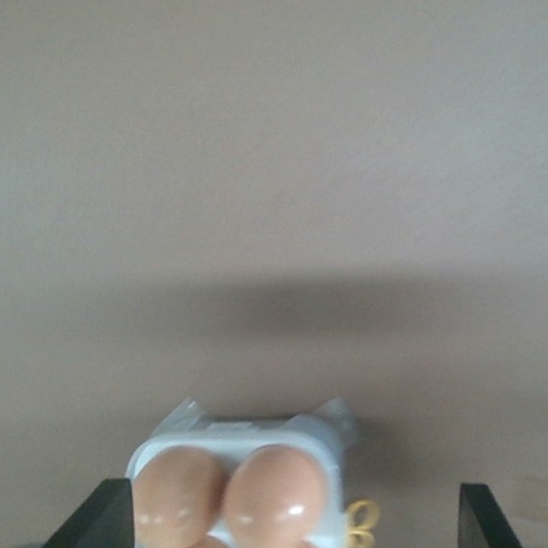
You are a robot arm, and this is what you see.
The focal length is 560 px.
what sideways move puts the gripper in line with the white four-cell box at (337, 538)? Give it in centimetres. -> right 1.2
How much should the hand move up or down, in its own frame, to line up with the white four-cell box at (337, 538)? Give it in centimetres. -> down 6.2
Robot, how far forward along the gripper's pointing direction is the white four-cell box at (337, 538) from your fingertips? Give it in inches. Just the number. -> 3.2
